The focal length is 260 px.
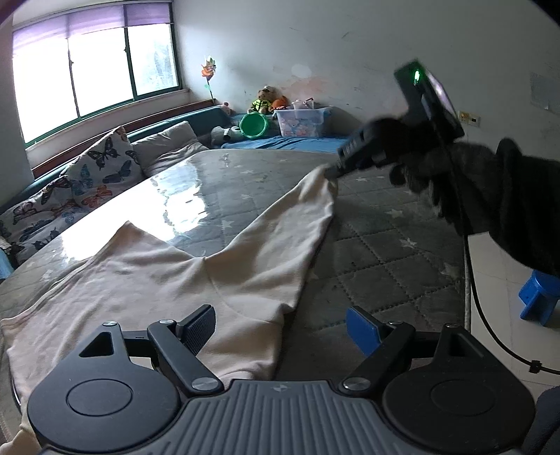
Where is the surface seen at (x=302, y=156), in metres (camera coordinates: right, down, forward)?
(0.045, -0.213, 0.589)

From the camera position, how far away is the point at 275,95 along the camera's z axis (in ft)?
7.024

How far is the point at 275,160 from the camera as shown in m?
0.580

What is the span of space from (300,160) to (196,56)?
2.848 m

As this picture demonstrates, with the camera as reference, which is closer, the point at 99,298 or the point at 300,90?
the point at 99,298

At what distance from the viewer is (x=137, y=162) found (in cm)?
165.5

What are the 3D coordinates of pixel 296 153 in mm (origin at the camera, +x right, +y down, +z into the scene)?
(35, -235, 619)

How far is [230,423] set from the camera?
0.048m

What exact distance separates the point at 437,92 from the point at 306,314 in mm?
233

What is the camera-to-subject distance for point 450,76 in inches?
48.86

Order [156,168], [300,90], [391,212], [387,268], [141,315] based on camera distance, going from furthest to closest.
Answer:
[300,90] → [156,168] → [391,212] → [387,268] → [141,315]

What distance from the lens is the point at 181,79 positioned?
2598 mm

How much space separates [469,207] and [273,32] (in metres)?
2.470

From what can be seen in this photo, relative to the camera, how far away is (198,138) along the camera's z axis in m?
2.134

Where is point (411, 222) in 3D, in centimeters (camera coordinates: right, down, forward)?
(17.2, -3.3, 31.7)

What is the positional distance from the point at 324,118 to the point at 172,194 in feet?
5.608

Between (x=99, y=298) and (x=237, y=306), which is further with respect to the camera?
(x=99, y=298)

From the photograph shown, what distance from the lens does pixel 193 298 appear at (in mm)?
233

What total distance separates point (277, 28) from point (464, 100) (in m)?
1.677

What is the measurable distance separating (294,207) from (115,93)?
9.649 feet

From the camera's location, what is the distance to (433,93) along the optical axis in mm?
171

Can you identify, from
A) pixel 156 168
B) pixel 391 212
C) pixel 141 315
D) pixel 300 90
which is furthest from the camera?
pixel 300 90

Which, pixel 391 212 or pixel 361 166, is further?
pixel 391 212
